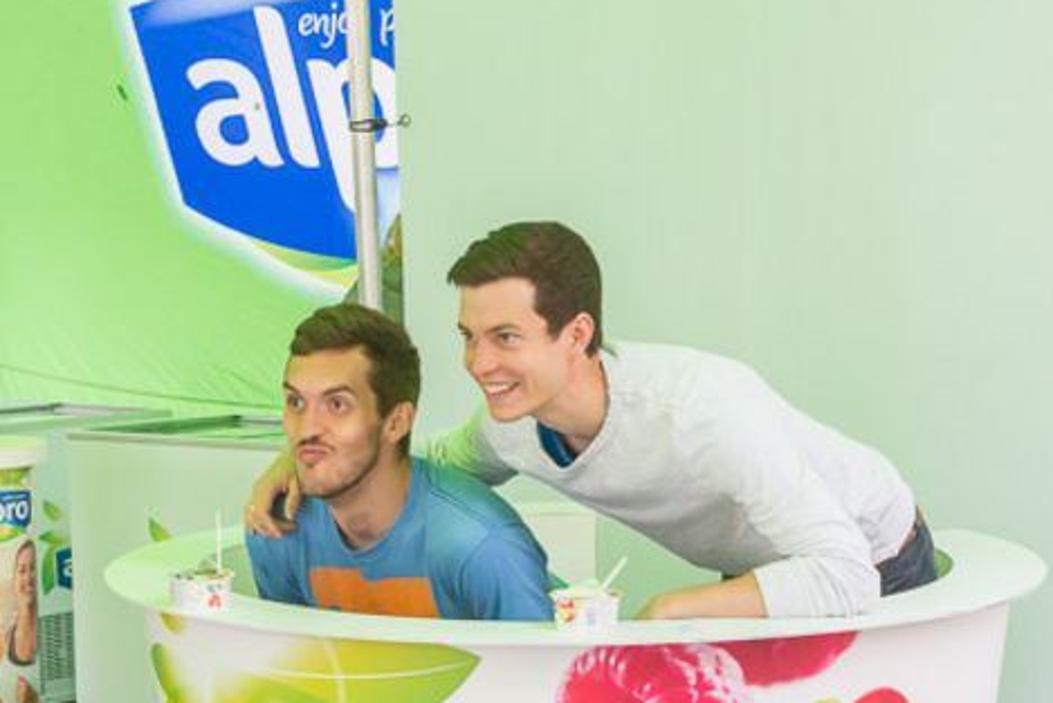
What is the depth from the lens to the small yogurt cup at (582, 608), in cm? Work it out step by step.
Edge pixels: (553, 605), (620, 605)
Actual size across the line of sight ≈ 5.9 cm
Apparent size = 620 - 553 = 67 px
Focal length ≈ 2220 px
Distance from the camera = focal length × actual size / apparent size = 2220 × 5.9 / 67 = 195.5 cm
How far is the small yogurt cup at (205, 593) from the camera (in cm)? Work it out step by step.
Edge pixels: (171, 591), (232, 591)
Actual size across the line of sight ≈ 5.9 cm
Apparent size = 232 - 171 = 61 px
Distance from the camera = focal length × actual size / apparent size = 2220 × 5.9 / 61 = 214.7 cm
